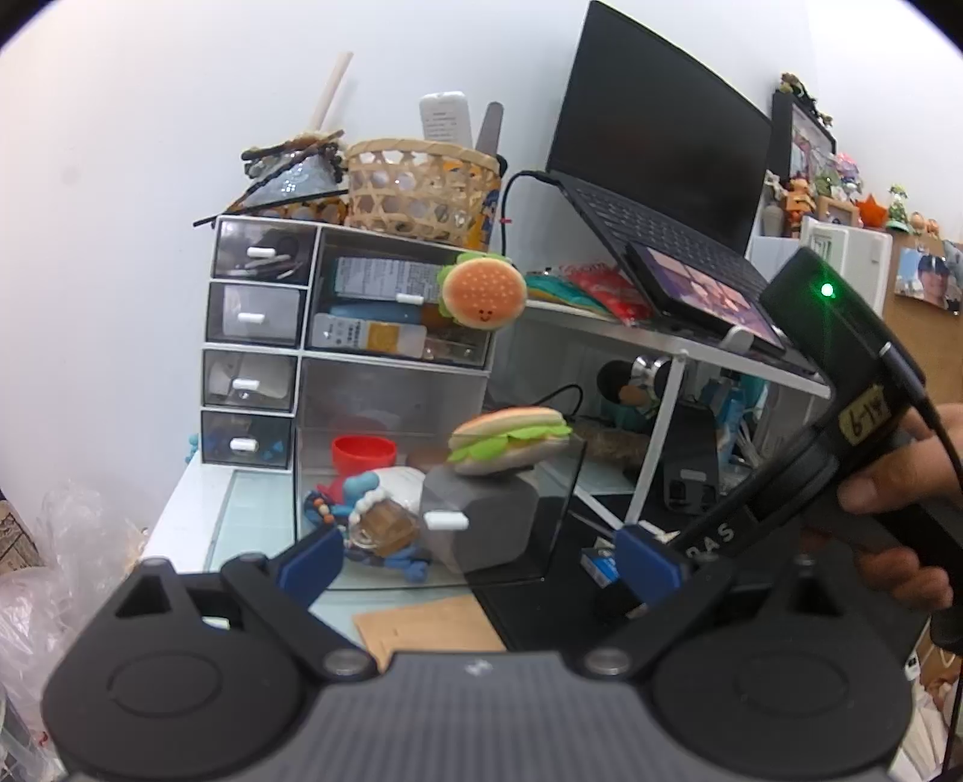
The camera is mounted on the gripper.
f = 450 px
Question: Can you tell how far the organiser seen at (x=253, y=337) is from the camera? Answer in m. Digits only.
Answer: 0.280

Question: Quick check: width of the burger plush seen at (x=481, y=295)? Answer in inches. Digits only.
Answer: 2.5

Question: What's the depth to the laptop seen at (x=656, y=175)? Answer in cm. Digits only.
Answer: 43.9

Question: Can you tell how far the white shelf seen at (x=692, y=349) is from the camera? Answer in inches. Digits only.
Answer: 11.1

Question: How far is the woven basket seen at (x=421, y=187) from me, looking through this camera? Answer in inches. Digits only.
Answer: 10.7

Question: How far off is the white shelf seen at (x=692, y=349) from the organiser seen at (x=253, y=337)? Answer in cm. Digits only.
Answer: 30.8

